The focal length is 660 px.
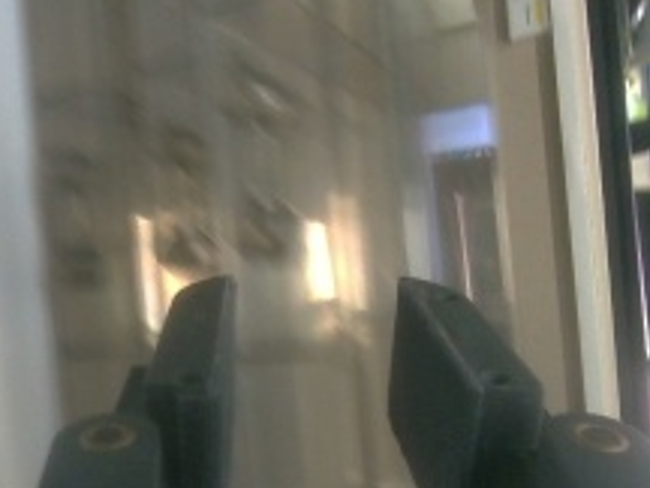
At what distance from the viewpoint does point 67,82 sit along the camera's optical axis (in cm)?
17.5

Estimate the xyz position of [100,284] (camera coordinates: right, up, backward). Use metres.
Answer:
(-0.060, -0.011, -0.170)

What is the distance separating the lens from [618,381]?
3.240 ft

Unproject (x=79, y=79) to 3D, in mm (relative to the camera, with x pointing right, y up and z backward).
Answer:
(-66, 44, -173)

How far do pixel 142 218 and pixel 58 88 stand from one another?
0.047 meters

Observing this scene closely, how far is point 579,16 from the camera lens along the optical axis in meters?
1.272

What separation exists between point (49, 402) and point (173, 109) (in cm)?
8.8

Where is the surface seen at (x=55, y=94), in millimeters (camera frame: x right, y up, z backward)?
(-75, 41, -177)

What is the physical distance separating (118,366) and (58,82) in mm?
80

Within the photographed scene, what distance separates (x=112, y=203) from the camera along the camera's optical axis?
16.8 centimetres

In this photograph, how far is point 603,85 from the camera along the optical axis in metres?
0.901

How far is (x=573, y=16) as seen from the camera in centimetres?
127.9

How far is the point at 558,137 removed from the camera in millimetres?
1355

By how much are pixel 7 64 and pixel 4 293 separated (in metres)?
0.064

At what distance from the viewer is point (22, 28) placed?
0.182 m

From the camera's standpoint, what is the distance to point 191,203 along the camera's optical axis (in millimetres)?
159
